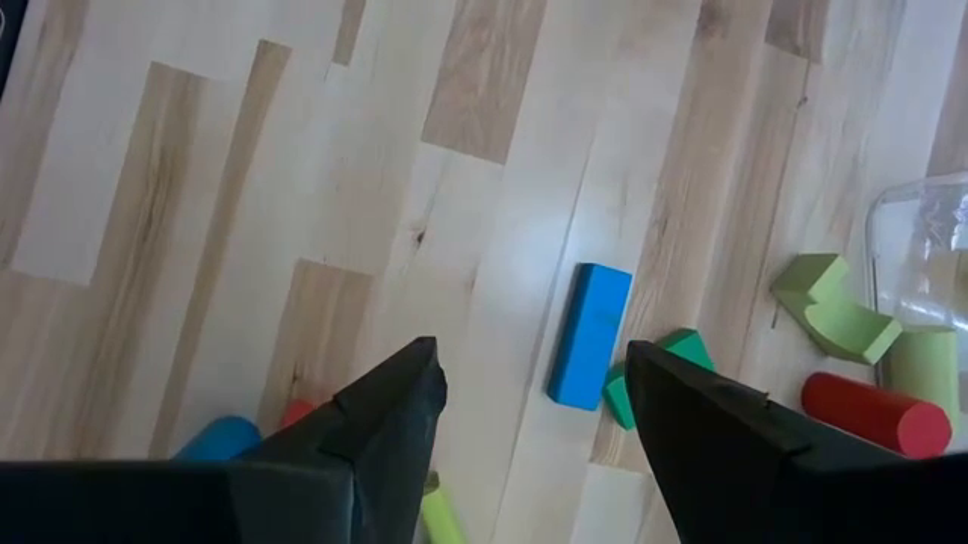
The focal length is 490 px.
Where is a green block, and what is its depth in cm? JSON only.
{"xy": [613, 390], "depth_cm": 25.6}
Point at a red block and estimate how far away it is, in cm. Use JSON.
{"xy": [888, 417], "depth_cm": 24.1}
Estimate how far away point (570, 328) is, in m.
0.26
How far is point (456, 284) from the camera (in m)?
0.26
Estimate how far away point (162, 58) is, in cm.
22.9
